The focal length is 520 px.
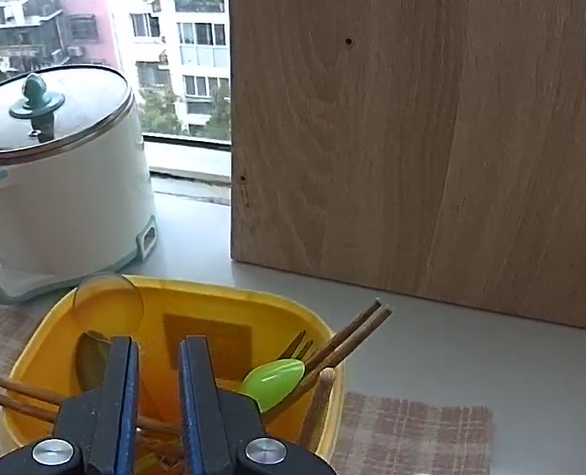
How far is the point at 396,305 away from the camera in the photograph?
442 millimetres

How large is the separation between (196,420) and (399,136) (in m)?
0.323

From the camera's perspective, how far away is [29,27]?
519 millimetres

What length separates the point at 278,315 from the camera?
25.4cm

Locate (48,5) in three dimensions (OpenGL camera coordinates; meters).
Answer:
(-0.266, 0.268, -0.498)

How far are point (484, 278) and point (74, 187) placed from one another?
0.344 meters

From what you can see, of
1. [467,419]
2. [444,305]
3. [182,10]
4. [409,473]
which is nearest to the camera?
[409,473]

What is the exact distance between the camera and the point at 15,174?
0.338 meters

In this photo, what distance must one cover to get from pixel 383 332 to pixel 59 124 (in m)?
0.308

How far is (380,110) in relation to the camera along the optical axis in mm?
370

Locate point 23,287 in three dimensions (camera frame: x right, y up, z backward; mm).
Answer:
(-225, -44, -392)

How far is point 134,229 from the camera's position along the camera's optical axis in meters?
0.443

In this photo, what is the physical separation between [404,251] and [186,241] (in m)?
0.207

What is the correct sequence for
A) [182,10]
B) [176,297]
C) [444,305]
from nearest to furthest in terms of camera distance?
1. [176,297]
2. [444,305]
3. [182,10]

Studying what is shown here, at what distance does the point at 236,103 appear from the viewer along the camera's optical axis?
0.393m

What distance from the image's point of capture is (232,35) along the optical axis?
365 mm

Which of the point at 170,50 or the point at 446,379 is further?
the point at 170,50

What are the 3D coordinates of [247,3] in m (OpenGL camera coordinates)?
(-0.026, 0.169, -0.349)

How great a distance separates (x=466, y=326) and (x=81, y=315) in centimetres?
31.6

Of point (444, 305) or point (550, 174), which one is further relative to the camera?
point (444, 305)

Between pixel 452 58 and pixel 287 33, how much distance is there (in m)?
0.121

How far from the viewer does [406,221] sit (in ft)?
1.351

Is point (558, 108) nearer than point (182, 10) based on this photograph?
Yes
